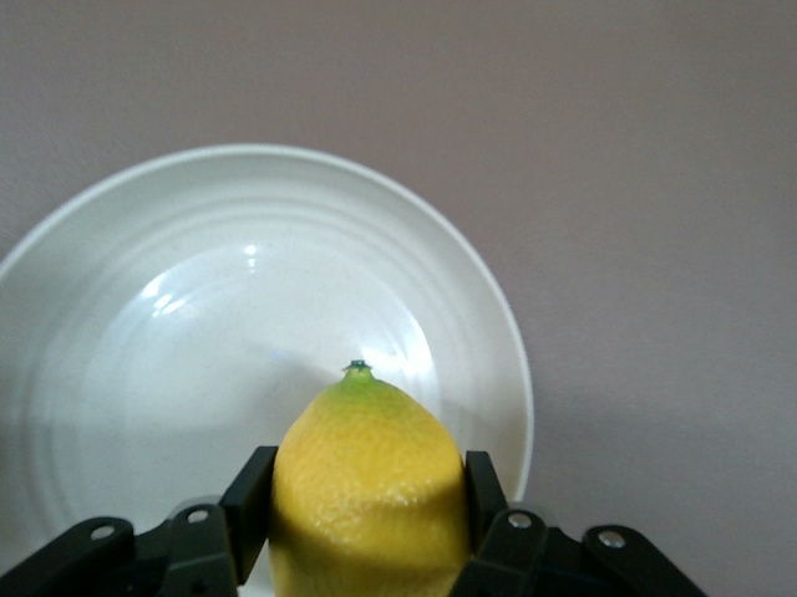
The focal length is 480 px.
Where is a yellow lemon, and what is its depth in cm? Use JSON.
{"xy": [369, 488], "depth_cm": 12.8}
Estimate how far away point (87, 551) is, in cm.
9.8
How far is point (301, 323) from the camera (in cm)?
18.8
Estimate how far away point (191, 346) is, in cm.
17.9
